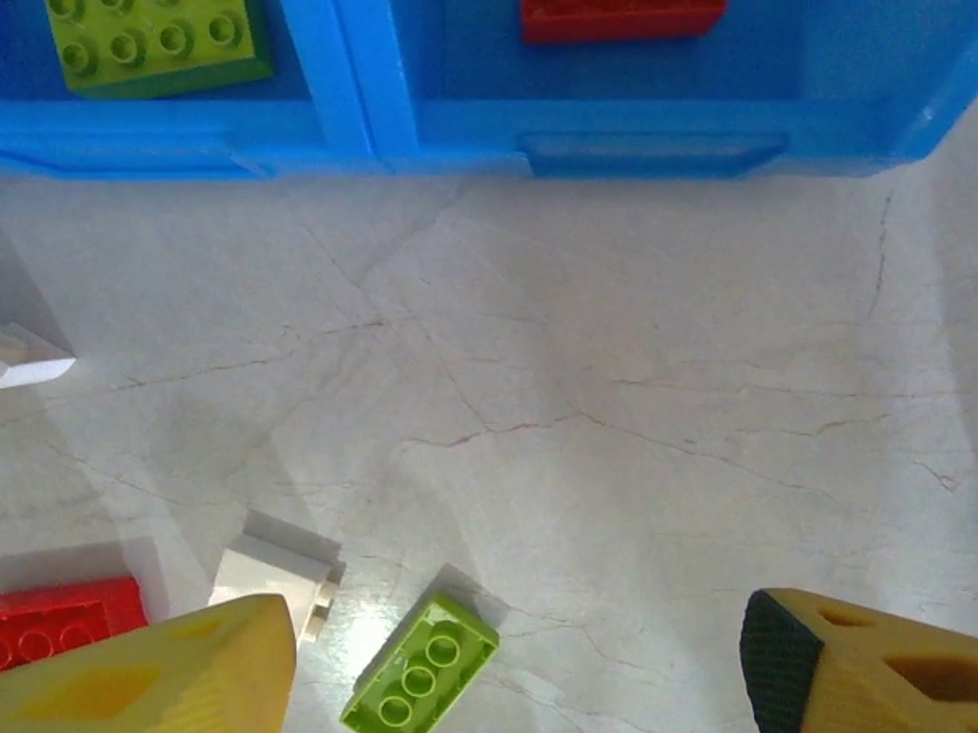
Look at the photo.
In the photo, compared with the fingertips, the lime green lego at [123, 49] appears higher.
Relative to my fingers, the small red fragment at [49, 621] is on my left.
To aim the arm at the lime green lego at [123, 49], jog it 12.7 cm left and 8.2 cm up.
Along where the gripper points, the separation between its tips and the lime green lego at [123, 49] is 16.2 cm.
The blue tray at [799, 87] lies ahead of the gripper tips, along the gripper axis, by 17.5 cm.
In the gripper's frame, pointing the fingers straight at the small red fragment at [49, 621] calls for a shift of 17.3 cm left and 10.8 cm down.
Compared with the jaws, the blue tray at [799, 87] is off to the right.
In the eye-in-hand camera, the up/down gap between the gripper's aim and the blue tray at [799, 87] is 7.0 cm up.
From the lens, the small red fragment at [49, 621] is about 23.3 cm away.
